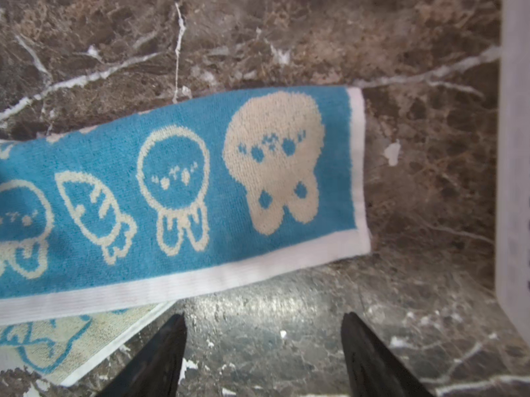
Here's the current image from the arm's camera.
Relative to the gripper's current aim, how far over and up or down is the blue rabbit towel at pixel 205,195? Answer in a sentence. Correction is 3.0 centimetres to the left and 3.4 centimetres up.
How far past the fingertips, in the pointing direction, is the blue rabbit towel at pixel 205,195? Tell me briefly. Approx. 5.0 centimetres.
